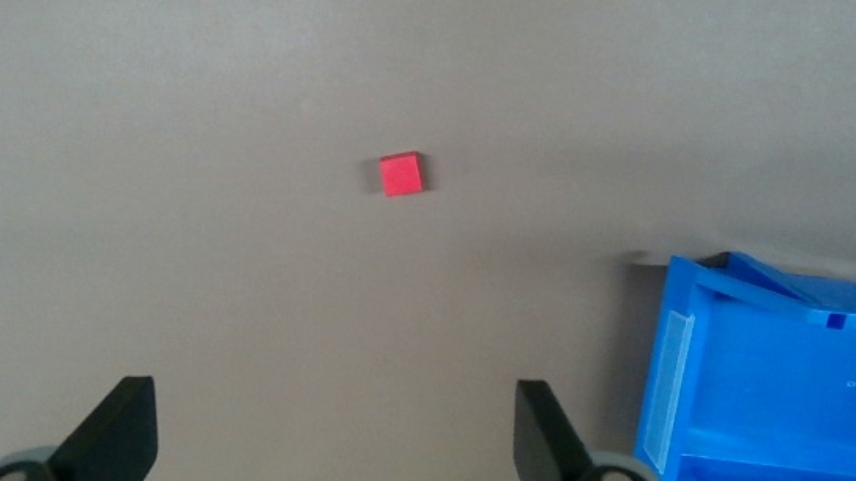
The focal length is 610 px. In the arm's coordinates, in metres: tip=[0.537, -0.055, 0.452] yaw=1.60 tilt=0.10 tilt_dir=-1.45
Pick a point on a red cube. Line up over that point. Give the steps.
Red cube: at (399, 169)
Where the gripper would land: (412, 205)
Error right in the picture ≈ -0.012 m
Error up in the picture ≈ 0.037 m
Picture right, in the arm's axes = (cos(yaw), sin(yaw)) = (cos(1.60), sin(1.60)) = (-0.029, 1.000)
Picture up, in the arm's axes = (-sin(yaw), cos(yaw)) = (-1.000, -0.029)
Move = error right × picture right + error up × picture up = -0.012 × (-0.029, 1.000) + 0.037 × (-1.000, -0.029) = (-0.037, -0.013) m
New position = tip + move = (0.537, -0.055) + (-0.037, -0.013) = (0.500, -0.068) m
Length of the move = √((-0.037)² + (-0.013)²) = 0.039 m
Lined up already (within 0.02 m)? 0.039 ≥ 0.02, so no
